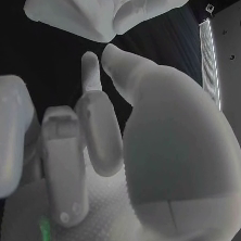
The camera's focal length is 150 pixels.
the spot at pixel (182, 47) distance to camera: 148 cm.
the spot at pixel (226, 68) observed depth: 156 cm.
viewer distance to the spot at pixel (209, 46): 194 cm.
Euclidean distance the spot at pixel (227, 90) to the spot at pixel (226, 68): 28 cm.
